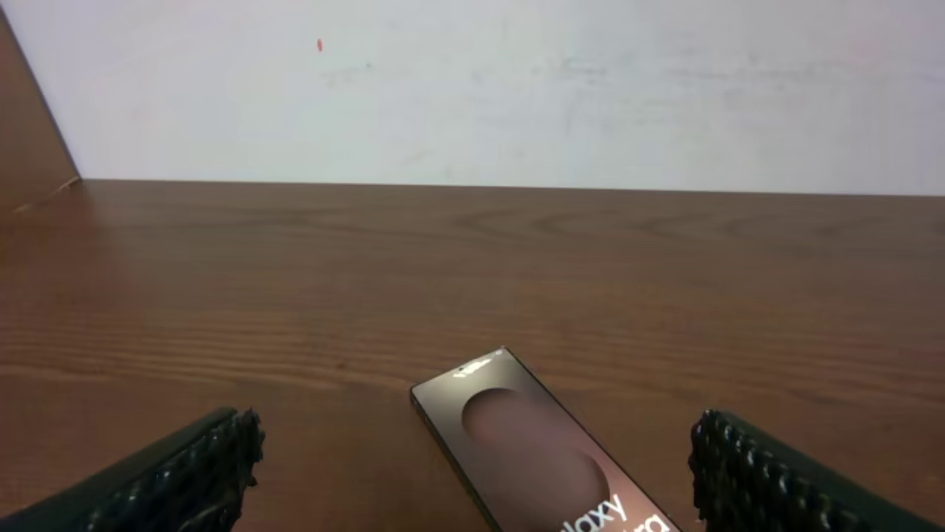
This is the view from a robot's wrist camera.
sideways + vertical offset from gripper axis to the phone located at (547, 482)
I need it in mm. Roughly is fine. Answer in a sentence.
To line the gripper up with the phone located at (547, 482) in its own frame, it should move 38 mm right and 144 mm down.
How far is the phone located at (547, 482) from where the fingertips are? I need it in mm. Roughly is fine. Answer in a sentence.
From the fingertips, the distance to the phone located at (547, 482) comes to 184 mm.
